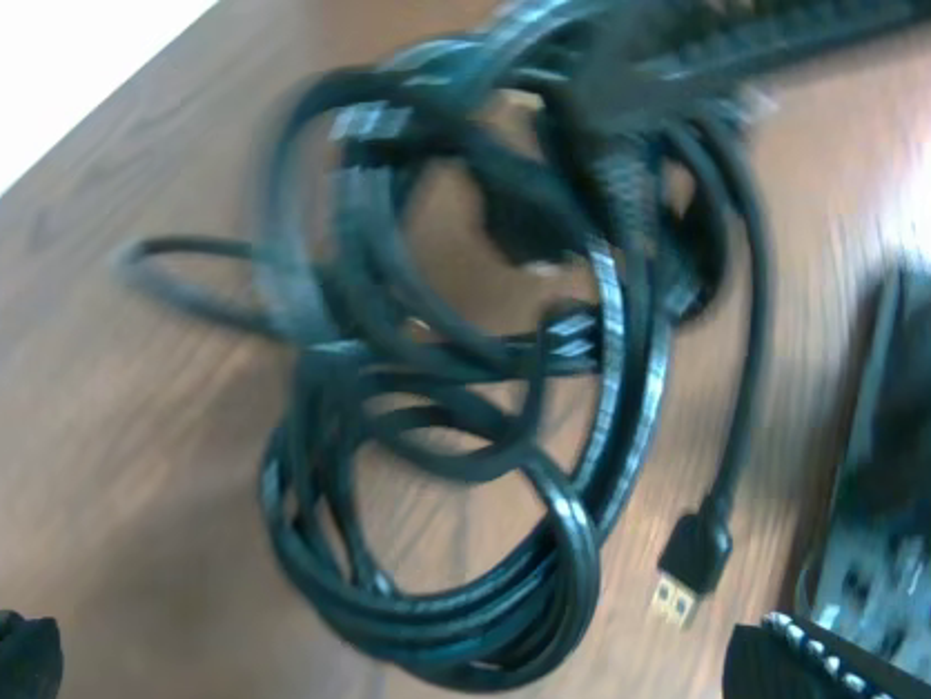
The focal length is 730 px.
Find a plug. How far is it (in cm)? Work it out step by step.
Pixel: (693, 559)
Edge pixels: (665, 552), (717, 576)
Apparent span = √((717 - 665)² + (576 - 552)²) = 57 px
Real span ≈ 1.5 cm
Depth = focal length · real span / apparent span = 730 · 1.5 / 57 = 19.2 cm
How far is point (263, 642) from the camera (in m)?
0.420
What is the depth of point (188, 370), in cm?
54.1
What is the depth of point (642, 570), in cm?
41.9
